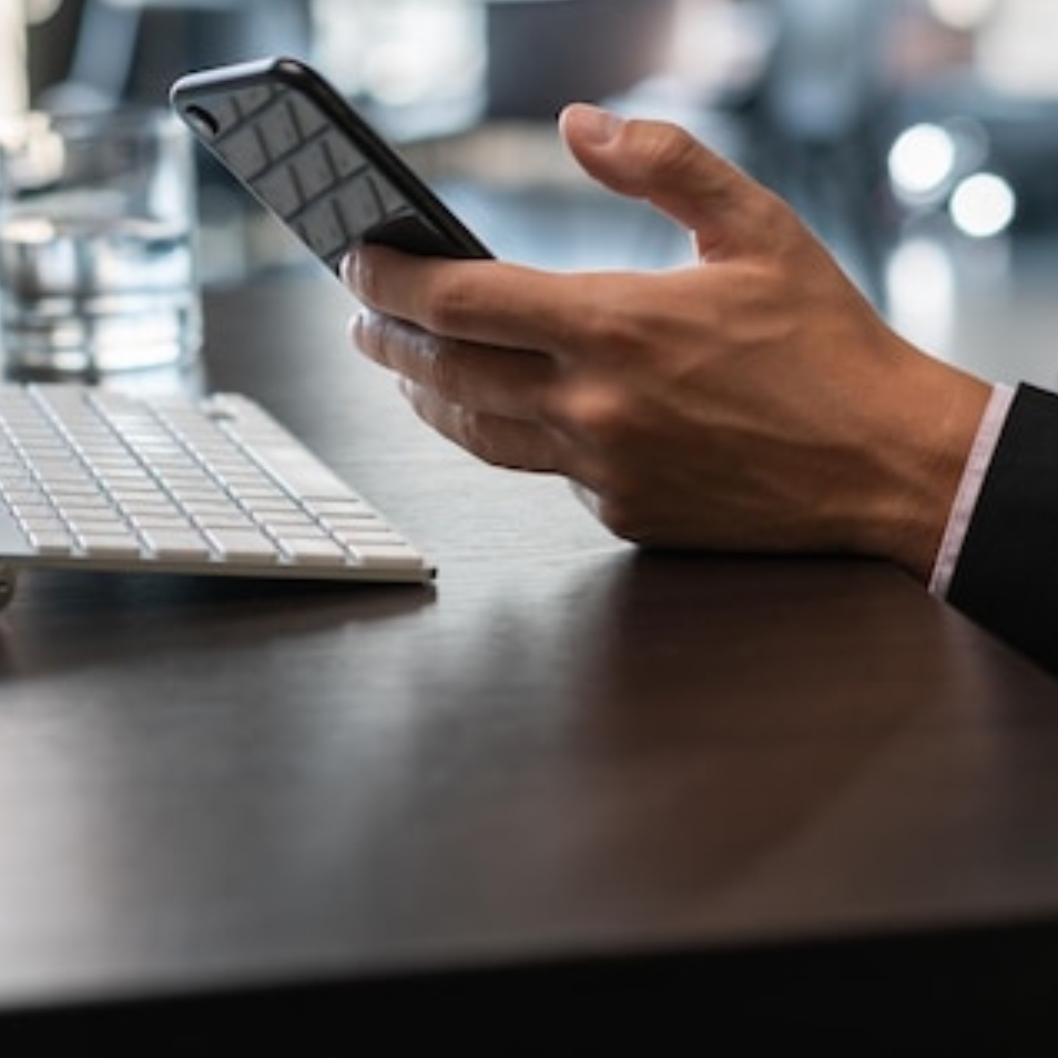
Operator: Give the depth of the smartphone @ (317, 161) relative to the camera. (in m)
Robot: Around 1.21 m
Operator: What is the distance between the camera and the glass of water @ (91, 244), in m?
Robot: Around 1.75 m
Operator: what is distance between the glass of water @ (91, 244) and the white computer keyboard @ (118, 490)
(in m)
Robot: Around 0.48 m
